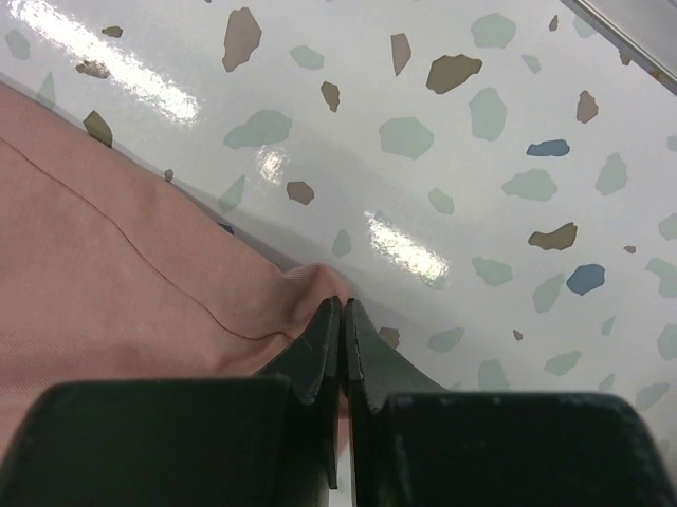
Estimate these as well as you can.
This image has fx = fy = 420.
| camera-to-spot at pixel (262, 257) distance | 0.15 meters |
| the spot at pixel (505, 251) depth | 0.16 meters |
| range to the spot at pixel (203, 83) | 0.14 meters |
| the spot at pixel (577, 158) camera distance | 0.16 meters |
